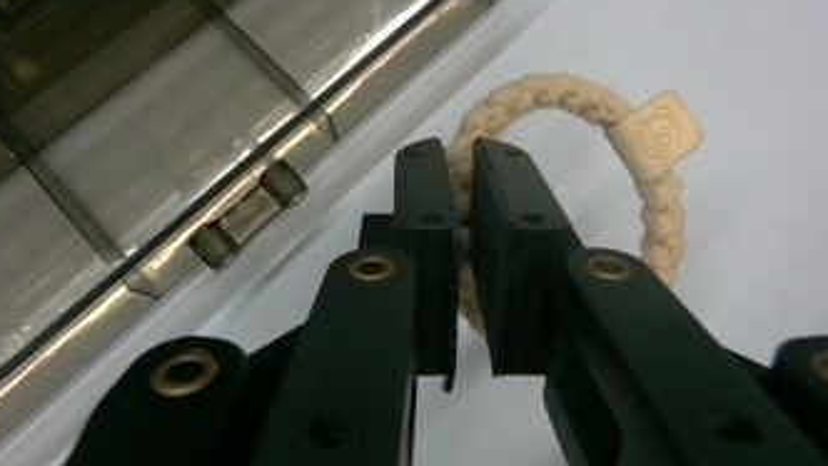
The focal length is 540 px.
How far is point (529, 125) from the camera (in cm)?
17.7
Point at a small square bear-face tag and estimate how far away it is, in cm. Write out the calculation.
Position in the image: (654, 138)
Edge pixels: (621, 161), (690, 115)
Size in pixels = √((690 − 621)² + (161 − 115)²) = 83 px
True size ≈ 1.6 cm
Depth = focal length × true size ÷ size in pixels = 540 × 1.6 ÷ 83 = 10.4 cm
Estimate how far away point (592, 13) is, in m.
0.19
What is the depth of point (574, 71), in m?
0.18
